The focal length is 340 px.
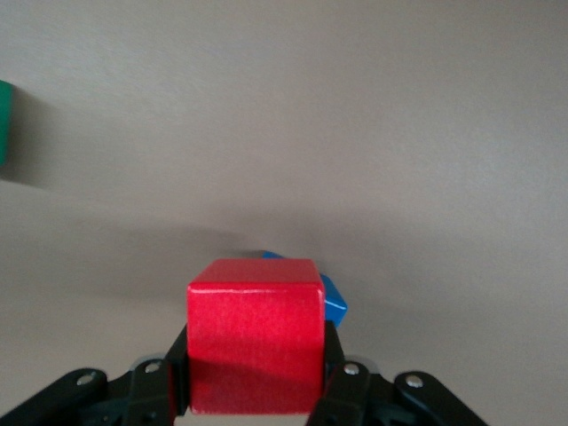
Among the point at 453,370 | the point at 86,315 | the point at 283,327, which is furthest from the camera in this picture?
the point at 453,370

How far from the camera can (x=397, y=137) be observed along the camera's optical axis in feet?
0.751

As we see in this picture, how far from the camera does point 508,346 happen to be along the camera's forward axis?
26.5 centimetres

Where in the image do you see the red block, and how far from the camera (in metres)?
(254, 334), 0.127 metres

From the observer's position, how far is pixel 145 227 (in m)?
0.222

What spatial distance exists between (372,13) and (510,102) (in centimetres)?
11.3

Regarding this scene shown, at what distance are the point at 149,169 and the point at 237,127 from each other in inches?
2.43

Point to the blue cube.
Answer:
(330,301)

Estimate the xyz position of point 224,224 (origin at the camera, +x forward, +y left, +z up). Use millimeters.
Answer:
(227, 40, -7)

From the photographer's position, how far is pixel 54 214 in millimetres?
215

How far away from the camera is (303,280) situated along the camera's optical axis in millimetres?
131

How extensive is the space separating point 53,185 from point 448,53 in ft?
0.874

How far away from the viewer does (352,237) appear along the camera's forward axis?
237mm

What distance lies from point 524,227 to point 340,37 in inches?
7.45

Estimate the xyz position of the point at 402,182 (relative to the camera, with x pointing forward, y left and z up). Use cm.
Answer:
(23.5, -7.9, 2.2)

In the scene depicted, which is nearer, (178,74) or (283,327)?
(283,327)

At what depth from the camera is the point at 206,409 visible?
0.128 meters

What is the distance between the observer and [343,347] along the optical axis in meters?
0.251

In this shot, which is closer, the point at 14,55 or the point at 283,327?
the point at 283,327
